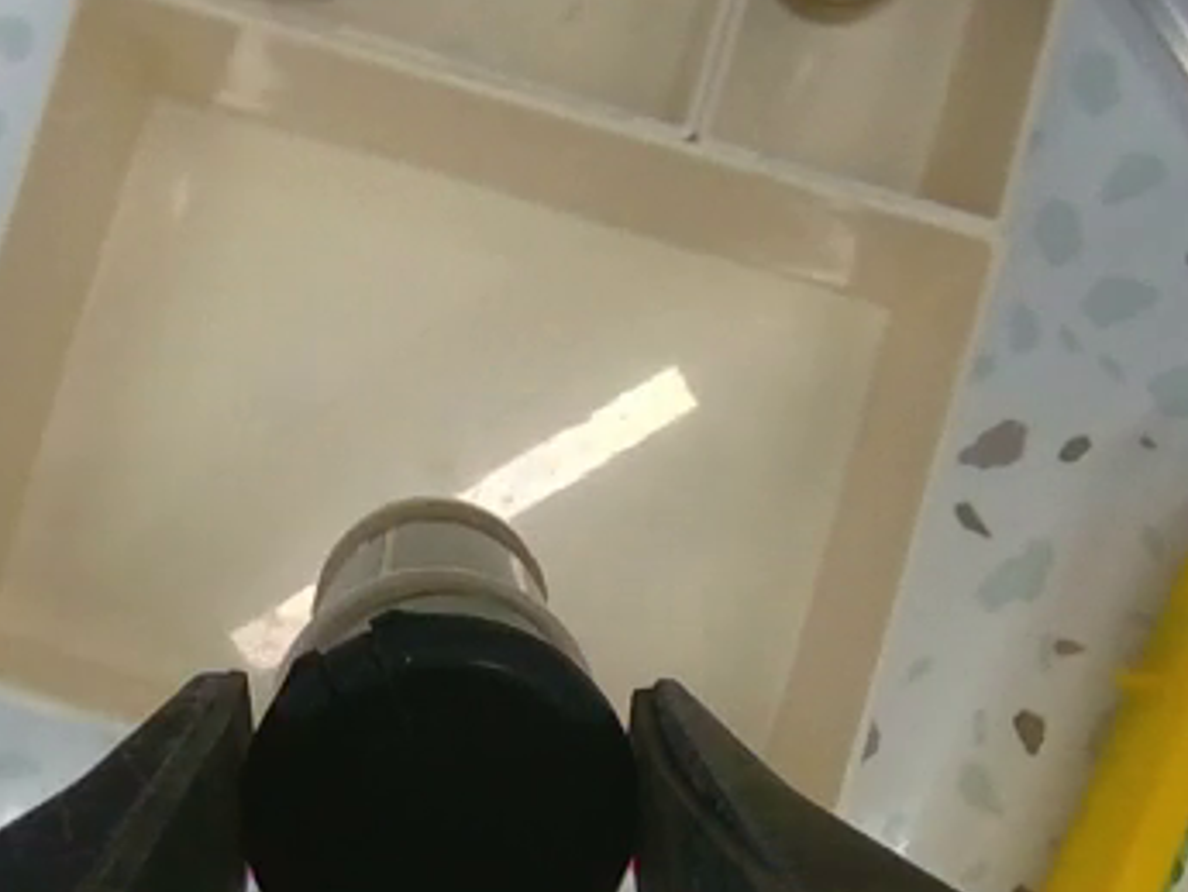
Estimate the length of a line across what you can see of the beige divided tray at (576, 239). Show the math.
Real size ≈ 22.5 cm
Opposite edges: (65, 63), (984, 305)
Apparent size = √((984 − 65)² + (305 − 63)²) = 950 px
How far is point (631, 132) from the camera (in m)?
0.311
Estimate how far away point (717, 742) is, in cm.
12.4
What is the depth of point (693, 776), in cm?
11.5
